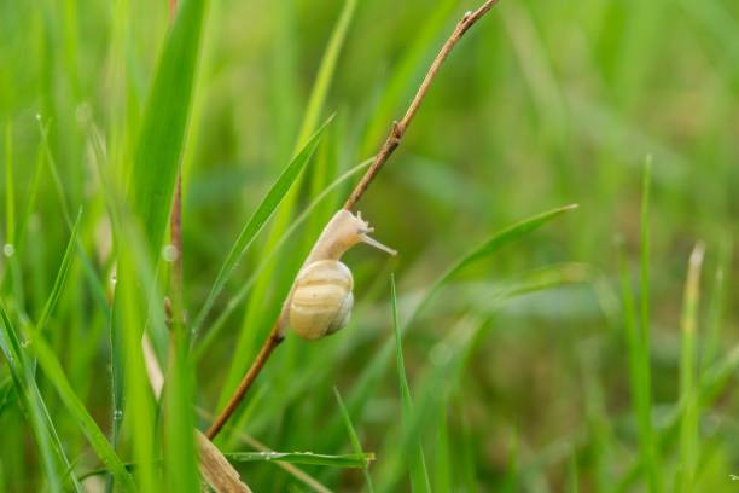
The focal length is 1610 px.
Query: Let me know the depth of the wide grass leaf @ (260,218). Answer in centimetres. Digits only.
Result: 31.4
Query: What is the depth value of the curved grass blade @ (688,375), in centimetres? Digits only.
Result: 36.8
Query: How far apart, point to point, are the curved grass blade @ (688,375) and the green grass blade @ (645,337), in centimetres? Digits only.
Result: 3.3
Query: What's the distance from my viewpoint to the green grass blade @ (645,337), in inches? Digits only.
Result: 13.4
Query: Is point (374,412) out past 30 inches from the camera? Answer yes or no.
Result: no
